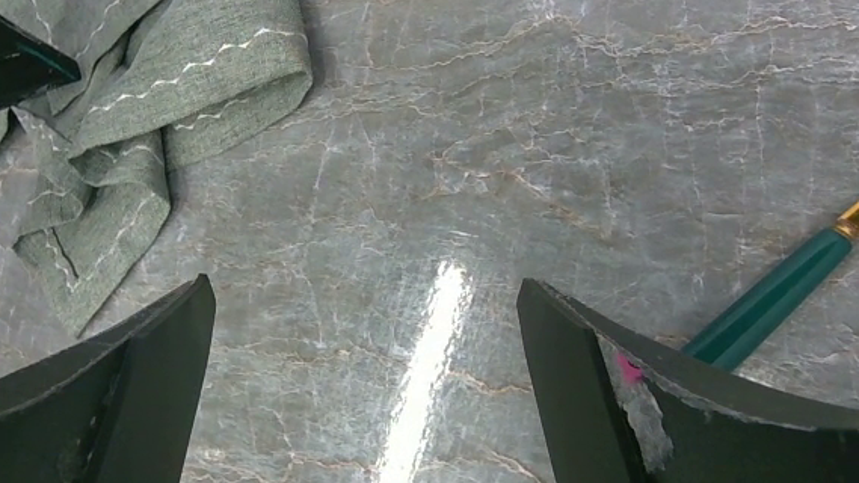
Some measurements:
Operator: How far is the napkin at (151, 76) from my fingertips?
Robot: 22.7cm
Operator: So is the slim teal handle left of the fingers, or right of them?
Robot: right
